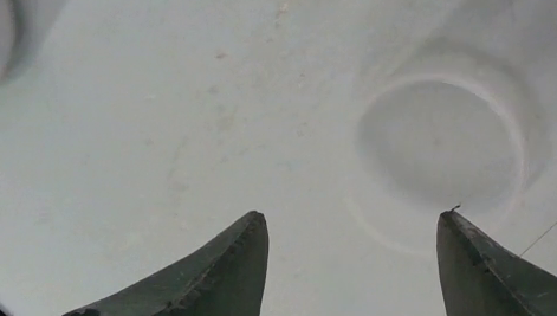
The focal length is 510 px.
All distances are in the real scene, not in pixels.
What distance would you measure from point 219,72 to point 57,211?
0.314 ft

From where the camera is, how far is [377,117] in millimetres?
187

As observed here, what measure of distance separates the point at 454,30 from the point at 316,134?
63mm

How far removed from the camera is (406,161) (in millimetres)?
188

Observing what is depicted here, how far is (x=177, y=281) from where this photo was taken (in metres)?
0.097

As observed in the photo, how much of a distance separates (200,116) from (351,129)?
5.9 cm

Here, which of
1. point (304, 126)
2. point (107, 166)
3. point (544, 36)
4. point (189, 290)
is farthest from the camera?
point (107, 166)

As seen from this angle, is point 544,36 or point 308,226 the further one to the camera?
point 308,226

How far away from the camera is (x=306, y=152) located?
197 mm

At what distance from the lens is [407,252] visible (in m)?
0.196

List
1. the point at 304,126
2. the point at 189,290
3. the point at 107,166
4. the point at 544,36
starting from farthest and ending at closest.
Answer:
1. the point at 107,166
2. the point at 304,126
3. the point at 544,36
4. the point at 189,290

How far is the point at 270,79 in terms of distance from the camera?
0.194 meters

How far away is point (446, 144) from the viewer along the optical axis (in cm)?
18.3

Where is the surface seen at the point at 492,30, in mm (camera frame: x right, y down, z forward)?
(75, -45, 170)

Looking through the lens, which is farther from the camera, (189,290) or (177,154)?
(177,154)

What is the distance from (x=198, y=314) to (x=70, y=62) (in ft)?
0.516

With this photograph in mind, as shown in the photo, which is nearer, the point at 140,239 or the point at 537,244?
the point at 537,244

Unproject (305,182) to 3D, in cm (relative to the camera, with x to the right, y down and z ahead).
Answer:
(1.1, 1.0, 20.0)

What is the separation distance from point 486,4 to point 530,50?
0.022m

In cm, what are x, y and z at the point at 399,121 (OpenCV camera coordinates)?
(4.5, -1.4, 18.5)

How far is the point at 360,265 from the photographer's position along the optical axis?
20.3 cm

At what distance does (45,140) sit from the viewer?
224mm

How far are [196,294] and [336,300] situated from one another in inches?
5.11
